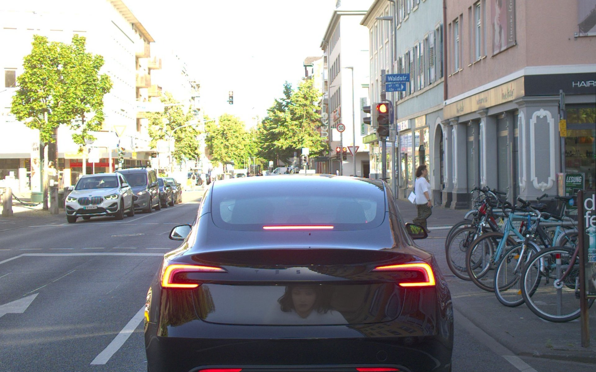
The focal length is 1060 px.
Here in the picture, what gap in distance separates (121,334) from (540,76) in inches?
770

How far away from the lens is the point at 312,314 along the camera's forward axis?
18.8ft

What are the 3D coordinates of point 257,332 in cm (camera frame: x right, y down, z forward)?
(-21, 80, 565)

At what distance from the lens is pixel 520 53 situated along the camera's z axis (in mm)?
29123

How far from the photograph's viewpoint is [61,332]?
9942 millimetres

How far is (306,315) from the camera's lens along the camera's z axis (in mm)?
5696

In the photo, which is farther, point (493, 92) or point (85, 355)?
point (493, 92)

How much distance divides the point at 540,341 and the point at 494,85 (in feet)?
77.6

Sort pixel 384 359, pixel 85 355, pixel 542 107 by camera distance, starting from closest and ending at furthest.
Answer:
pixel 384 359
pixel 85 355
pixel 542 107

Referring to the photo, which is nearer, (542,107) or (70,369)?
(70,369)

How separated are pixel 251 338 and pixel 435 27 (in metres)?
40.2

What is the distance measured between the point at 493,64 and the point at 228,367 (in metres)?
28.0

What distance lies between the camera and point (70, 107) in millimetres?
44132

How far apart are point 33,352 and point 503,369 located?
3.84 m

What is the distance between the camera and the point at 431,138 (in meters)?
46.5

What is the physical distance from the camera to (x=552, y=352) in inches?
338

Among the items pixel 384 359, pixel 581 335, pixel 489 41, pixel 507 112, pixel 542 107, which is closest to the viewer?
pixel 384 359

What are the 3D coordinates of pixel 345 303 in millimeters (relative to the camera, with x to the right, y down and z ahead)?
(266, 652, 5746)

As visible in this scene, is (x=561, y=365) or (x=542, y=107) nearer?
(x=561, y=365)

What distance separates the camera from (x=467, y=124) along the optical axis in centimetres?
3720

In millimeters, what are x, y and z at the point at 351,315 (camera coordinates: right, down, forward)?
(301, 714, 5750)

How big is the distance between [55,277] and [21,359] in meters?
6.71

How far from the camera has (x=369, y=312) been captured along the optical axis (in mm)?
5779
